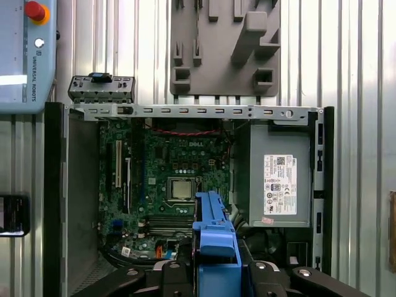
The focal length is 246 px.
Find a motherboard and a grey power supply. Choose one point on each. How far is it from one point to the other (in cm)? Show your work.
Motherboard: at (167, 167), depth: about 45.4 cm
Grey power supply: at (279, 182), depth: about 31.4 cm
Gap across the image: about 16.1 cm
Depth gap = 45.4 - 31.4 = 14.0 cm
Total distance = sqrt(gap across the image^2 + depth gap^2) = sqrt(16.1^2 + 14.0^2) = 21.3 cm
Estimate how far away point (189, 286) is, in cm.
9.0
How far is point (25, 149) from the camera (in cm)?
47.0
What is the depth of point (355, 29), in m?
0.475
